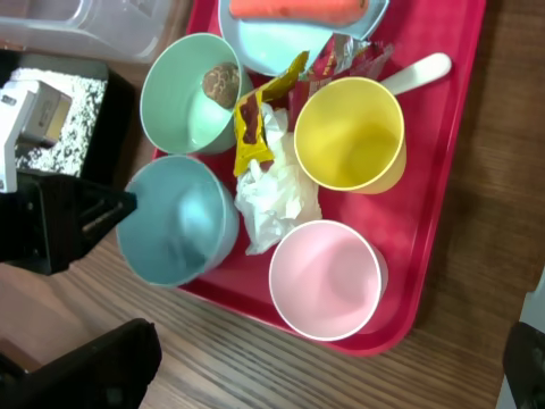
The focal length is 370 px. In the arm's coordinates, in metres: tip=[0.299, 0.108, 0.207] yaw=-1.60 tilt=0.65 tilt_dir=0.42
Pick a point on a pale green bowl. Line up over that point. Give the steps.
Pale green bowl: at (186, 120)
Going straight down, the gripper lands at: (410, 286)
Error right in the picture ≈ -0.234 m
Error up in the picture ≈ 0.165 m
Picture right, in the arm's axes = (cos(yaw), sin(yaw)) = (cos(-1.60), sin(-1.60)) = (-0.029, -1.000)
Picture up, in the arm's axes = (-sin(yaw), cos(yaw)) = (1.000, -0.029)
Move = error right × picture right + error up × picture up = -0.234 × (-0.029, -1.000) + 0.165 × (1.000, -0.029) = (0.172, 0.229) m
Goal = tip + move = (0.299, 0.108) + (0.172, 0.229) = (0.471, 0.337) m
Distance to move = √(0.172² + 0.229²) = 0.286 m
Lined up already (within 0.02 m)? 0.286 ≥ 0.02, so no
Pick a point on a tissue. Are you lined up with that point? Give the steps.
Tissue: at (277, 197)
Going straight down, the gripper lands at: (410, 286)
Error right in the picture ≈ -0.098 m
Error up in the picture ≈ 0.068 m
Picture right, in the arm's axes = (cos(yaw), sin(yaw)) = (cos(-1.60), sin(-1.60)) = (-0.029, -1.000)
Picture up, in the arm's axes = (-sin(yaw), cos(yaw)) = (1.000, -0.029)
Move = error right × picture right + error up × picture up = -0.098 × (-0.029, -1.000) + 0.068 × (1.000, -0.029) = (0.071, 0.096) m
Goal = tip + move = (0.299, 0.108) + (0.071, 0.096) = (0.370, 0.204) m
Distance to move = √(0.071² + 0.096²) = 0.119 m
Lined up (within 0.02 m)? 0.119 ≥ 0.02, so no
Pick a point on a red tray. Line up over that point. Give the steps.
Red tray: at (428, 26)
Going straight down, the gripper lands at: (410, 286)
Error right in the picture ≈ 0.021 m
Error up in the picture ≈ 0.222 m
Picture right, in the arm's axes = (cos(yaw), sin(yaw)) = (cos(-1.60), sin(-1.60)) = (-0.029, -1.000)
Picture up, in the arm's axes = (-sin(yaw), cos(yaw)) = (1.000, -0.029)
Move = error right × picture right + error up × picture up = 0.021 × (-0.029, -1.000) + 0.222 × (1.000, -0.029) = (0.221, -0.027) m
Goal = tip + move = (0.299, 0.108) + (0.221, -0.027) = (0.520, 0.081) m
Distance to move = √(0.221² + (-0.027)²) = 0.223 m
Lined up already (within 0.02 m)? 0.223 ≥ 0.02, so no
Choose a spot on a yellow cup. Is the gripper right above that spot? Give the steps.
Yellow cup: at (350, 125)
Going straight down, the gripper lands at: (410, 286)
Error right in the picture ≈ -0.041 m
Error up in the picture ≈ 0.124 m
Picture right, in the arm's axes = (cos(yaw), sin(yaw)) = (cos(-1.60), sin(-1.60)) = (-0.029, -1.000)
Picture up, in the arm's axes = (-sin(yaw), cos(yaw)) = (1.000, -0.029)
Move = error right × picture right + error up × picture up = -0.041 × (-0.029, -1.000) + 0.124 × (1.000, -0.029) = (0.125, 0.037) m
Goal = tip + move = (0.299, 0.108) + (0.125, 0.037) = (0.424, 0.145) m
Distance to move = √(0.125² + 0.037²) = 0.130 m
Lined up (within 0.02 m)? 0.130 ≥ 0.02, so no
